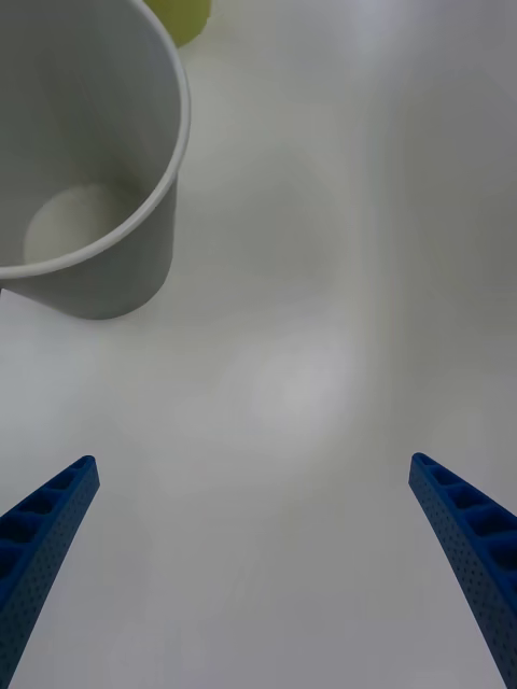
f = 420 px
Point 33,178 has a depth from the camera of 16.7 inches.
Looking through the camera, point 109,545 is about 16.4 inches away.
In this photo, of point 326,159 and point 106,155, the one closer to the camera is point 106,155.
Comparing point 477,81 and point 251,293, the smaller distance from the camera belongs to point 251,293.
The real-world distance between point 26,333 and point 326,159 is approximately 15.7 inches.
